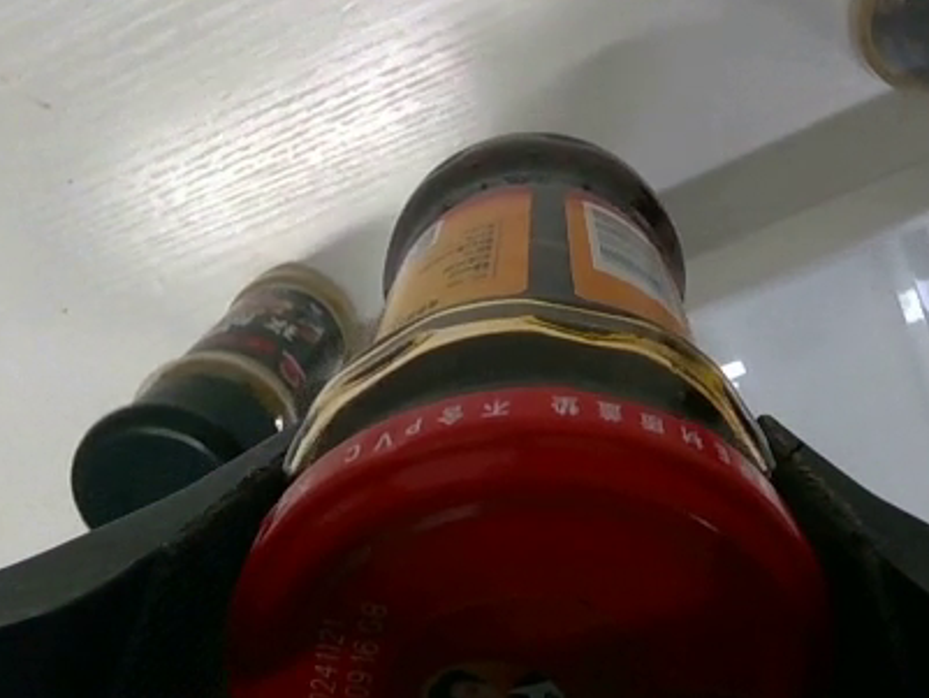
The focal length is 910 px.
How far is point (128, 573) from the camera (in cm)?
8.1
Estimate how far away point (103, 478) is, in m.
0.192
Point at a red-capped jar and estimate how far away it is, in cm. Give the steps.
Location: (527, 550)
Opposite edges: (276, 504), (784, 504)
Size in the image = 784 - 276 = 508 px
True size: about 5.0 cm
Distance from the camera = focal length * true size / size in the image = 910 * 5.0 / 508 = 9.0 cm
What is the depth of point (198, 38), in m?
0.258
